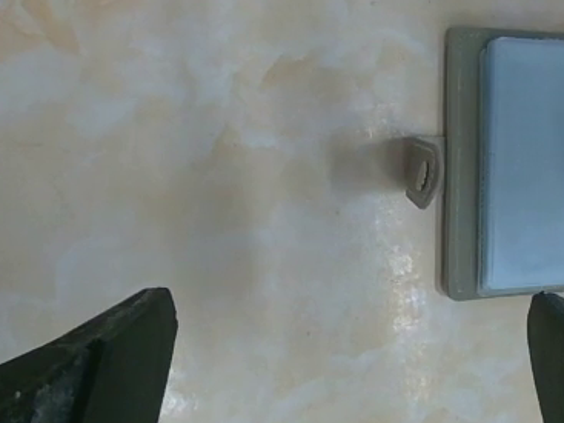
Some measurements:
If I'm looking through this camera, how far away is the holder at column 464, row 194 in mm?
roughly 251 mm
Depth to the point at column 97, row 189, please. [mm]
roughly 225 mm
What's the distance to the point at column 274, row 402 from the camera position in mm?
roughly 245 mm
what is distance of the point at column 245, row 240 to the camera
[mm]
roughly 237 mm
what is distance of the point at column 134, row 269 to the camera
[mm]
roughly 230 mm
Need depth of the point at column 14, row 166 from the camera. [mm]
roughly 218 mm
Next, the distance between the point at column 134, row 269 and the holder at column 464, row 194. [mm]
roughly 125 mm
